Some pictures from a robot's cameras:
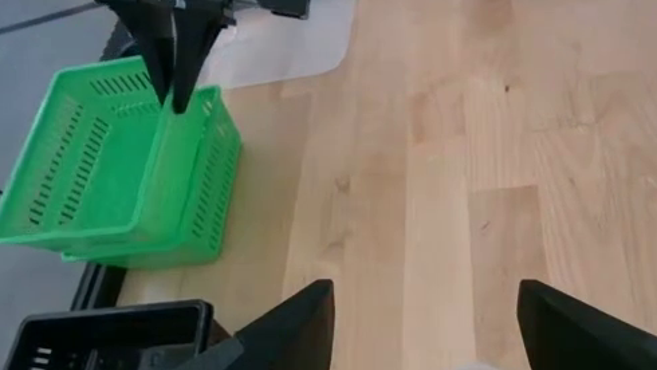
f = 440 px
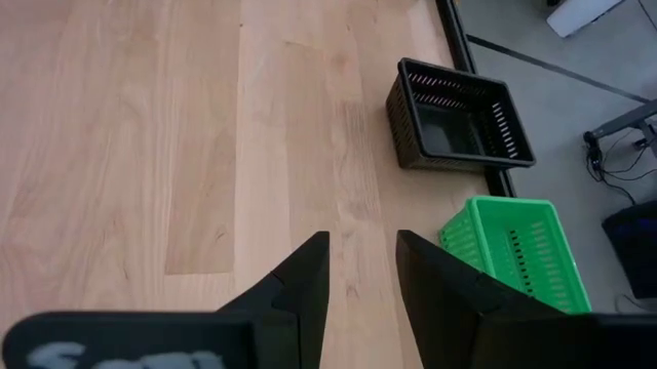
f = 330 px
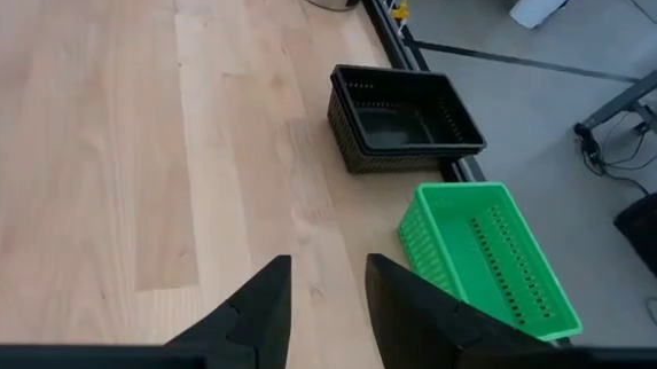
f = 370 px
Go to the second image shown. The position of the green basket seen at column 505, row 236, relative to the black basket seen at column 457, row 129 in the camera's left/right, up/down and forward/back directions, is 1.3 inches right, 4.9 inches down and 2.0 inches back.
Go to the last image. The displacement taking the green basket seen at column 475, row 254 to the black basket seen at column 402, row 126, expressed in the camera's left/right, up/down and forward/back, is 2.1 inches left, 5.9 inches up and 2.9 inches forward.
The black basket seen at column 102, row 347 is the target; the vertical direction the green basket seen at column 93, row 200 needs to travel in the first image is down.
